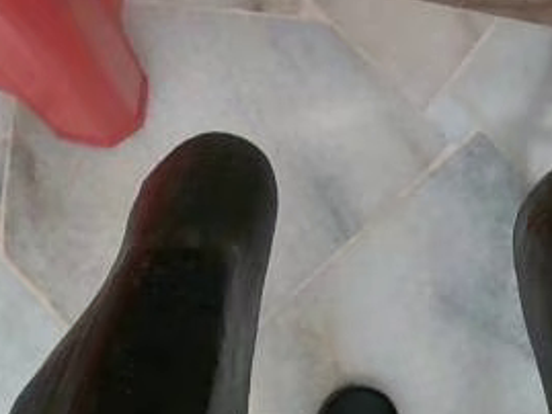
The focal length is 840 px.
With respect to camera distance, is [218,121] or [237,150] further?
[218,121]

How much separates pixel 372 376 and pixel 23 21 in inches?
14.36

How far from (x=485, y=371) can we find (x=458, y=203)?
0.436 feet

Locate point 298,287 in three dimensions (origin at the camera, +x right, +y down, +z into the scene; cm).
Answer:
(1.8, 6.2, 65.6)

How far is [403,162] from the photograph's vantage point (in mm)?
669

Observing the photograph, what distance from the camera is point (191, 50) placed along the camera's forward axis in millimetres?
682

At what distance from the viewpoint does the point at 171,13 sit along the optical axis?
0.687 meters

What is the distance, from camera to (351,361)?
2.126ft

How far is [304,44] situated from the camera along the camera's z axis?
68.2 cm

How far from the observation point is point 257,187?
0.327 ft

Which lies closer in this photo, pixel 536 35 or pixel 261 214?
pixel 261 214

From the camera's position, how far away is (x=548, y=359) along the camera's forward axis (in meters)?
0.095

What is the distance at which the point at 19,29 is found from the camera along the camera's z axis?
0.463 m

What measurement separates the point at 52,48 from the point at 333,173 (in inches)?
9.96

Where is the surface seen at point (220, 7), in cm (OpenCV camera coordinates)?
(-4.6, -16.7, 68.8)

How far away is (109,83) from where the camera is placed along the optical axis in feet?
1.919

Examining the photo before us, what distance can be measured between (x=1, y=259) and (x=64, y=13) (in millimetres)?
243

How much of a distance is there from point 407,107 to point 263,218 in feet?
1.943

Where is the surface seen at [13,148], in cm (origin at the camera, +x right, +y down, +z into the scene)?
(-20.5, -4.7, 66.8)

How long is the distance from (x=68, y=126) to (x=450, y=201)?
300 millimetres
